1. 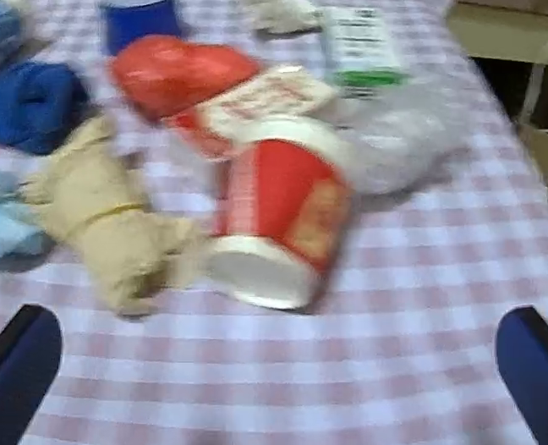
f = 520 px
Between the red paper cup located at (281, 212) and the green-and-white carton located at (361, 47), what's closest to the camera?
Pretty sure it's the red paper cup.
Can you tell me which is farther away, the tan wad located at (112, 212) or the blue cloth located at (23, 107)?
The farther one is the blue cloth.
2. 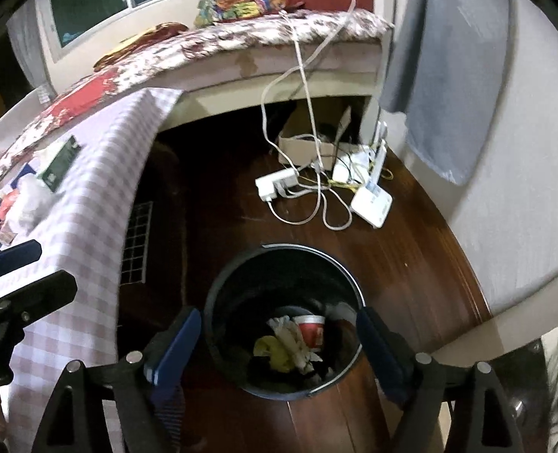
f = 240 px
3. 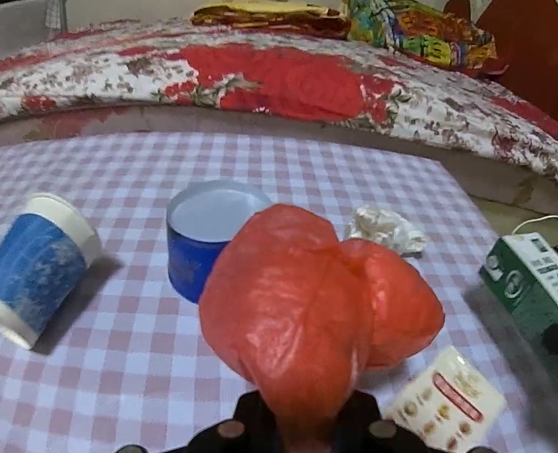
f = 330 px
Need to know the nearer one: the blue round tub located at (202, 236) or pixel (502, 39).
That would be the blue round tub located at (202, 236).
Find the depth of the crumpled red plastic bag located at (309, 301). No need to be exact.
The depth is 88mm.
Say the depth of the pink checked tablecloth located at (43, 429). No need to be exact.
Maybe 124mm.
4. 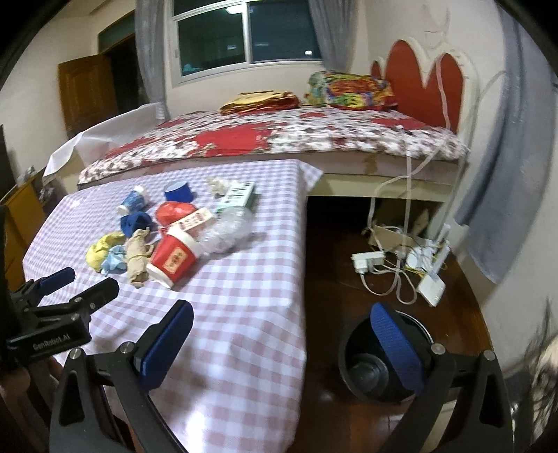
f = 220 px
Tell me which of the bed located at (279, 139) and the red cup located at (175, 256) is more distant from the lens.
That's the bed.
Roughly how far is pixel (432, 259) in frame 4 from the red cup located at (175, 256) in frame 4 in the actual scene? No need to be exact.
About 1020mm, straight-line.
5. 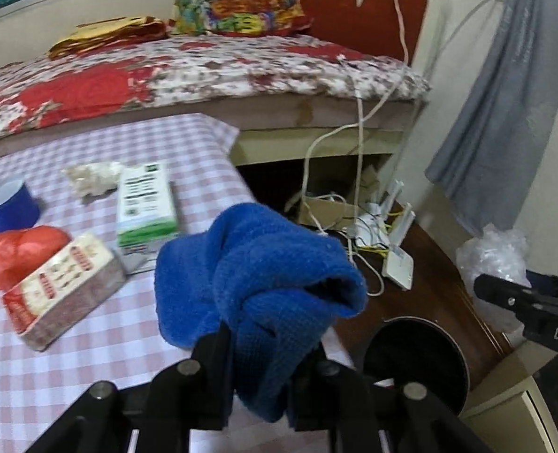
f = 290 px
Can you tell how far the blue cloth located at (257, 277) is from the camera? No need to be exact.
Maybe 77mm.
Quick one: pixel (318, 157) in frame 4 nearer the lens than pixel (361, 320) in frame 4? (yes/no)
no
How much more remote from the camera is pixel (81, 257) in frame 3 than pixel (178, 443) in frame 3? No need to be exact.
By about 50mm.
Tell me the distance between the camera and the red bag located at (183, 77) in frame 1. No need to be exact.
About 337mm.
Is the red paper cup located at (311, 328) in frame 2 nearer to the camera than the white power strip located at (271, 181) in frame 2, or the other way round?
the red paper cup
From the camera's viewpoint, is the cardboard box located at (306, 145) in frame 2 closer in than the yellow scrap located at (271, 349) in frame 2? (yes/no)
no
